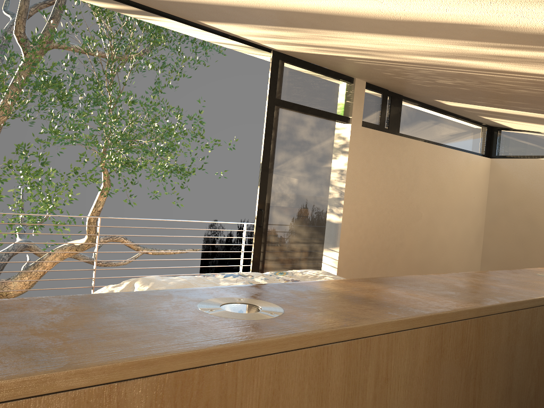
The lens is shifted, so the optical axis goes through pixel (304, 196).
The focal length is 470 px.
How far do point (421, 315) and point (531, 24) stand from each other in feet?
6.40

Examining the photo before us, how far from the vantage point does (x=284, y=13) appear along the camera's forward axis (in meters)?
2.97

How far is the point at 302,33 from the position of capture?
11.3 feet

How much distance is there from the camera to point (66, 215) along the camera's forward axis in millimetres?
4273

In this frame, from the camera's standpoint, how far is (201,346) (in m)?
0.57

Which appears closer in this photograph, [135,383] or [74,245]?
[135,383]

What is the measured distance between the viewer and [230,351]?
0.58 meters

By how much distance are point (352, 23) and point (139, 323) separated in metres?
2.61

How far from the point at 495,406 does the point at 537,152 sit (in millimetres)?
6272

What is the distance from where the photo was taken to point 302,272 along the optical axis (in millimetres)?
3407

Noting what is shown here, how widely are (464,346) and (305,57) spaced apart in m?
3.84

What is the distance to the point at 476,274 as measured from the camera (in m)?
1.45

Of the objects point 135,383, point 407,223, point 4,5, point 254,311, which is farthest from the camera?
point 254,311

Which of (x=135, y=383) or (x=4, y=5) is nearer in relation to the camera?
(x=135, y=383)

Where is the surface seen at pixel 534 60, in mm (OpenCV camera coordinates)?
(1402, -833, 2863)

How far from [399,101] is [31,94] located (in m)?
5.49

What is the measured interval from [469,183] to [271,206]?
11.2 feet

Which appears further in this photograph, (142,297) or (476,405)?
(476,405)

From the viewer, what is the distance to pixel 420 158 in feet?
19.2

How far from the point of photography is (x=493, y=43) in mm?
2690

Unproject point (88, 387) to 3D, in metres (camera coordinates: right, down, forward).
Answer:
(-0.22, 0.19, 0.47)

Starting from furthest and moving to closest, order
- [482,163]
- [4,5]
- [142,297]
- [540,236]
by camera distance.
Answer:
[4,5]
[482,163]
[540,236]
[142,297]

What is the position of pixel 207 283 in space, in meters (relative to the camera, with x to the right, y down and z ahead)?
(-0.59, 0.52, 2.85)
